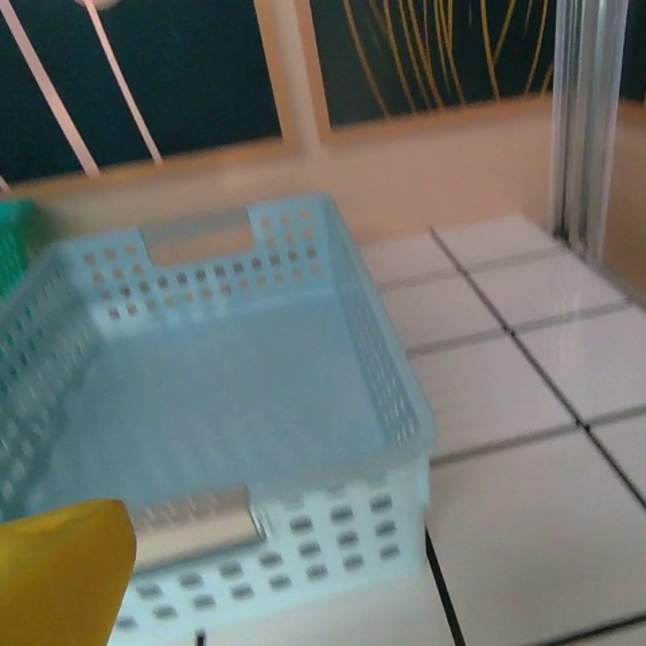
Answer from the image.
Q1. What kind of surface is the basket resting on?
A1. White tiles with dark grout lines

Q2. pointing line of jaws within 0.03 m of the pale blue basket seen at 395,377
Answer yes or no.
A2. no

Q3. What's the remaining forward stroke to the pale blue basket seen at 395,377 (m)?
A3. 0.120 m

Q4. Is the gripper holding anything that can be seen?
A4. Nothing can be seen held in it; only a yellow piece, probably a gripper finger, shows at the lower left edge.

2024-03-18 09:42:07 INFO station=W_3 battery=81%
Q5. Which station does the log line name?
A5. The log line names station W_3.

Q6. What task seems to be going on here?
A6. The gripper seems to be working around an empty basket, but the exact task isn't clear.

